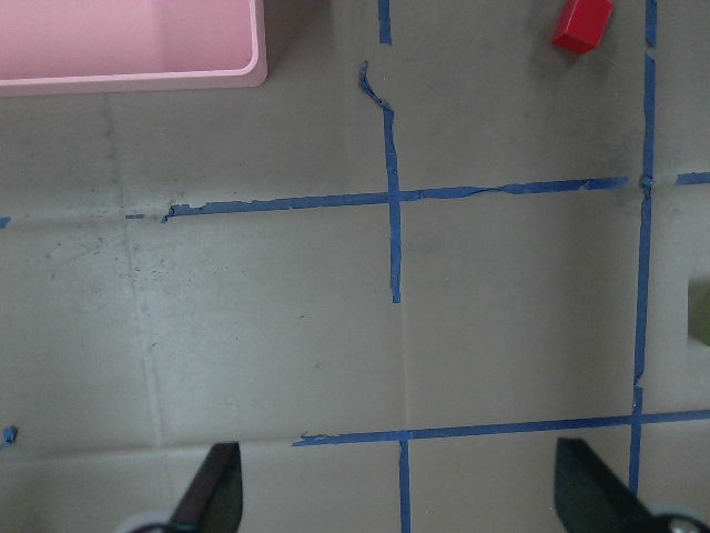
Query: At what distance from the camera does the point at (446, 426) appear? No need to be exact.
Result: Maybe 52 centimetres.
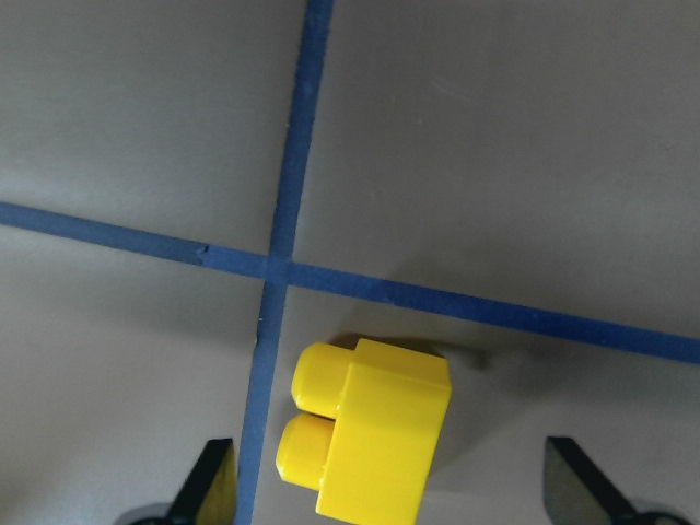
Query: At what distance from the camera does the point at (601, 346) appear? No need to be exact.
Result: Maybe 20 centimetres.
